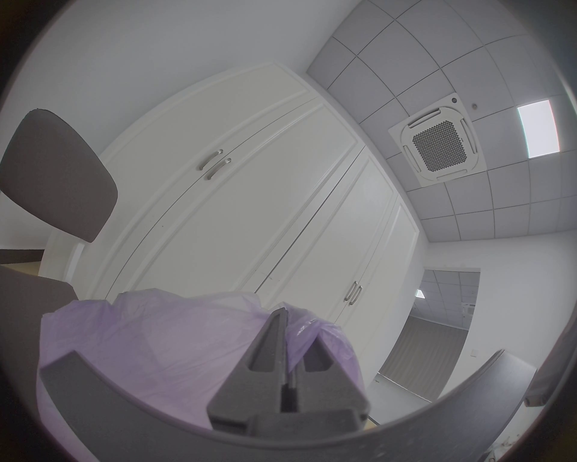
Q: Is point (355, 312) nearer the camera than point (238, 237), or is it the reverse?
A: Point (238, 237).
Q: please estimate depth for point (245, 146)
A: 0.532 m.
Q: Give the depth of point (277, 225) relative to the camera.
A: 0.560 m.
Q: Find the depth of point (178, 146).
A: 0.436 m.
